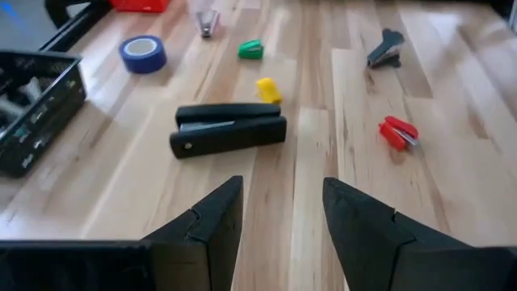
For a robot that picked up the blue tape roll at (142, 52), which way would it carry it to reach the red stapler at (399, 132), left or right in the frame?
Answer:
right
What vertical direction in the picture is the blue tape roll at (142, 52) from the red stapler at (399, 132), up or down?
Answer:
up
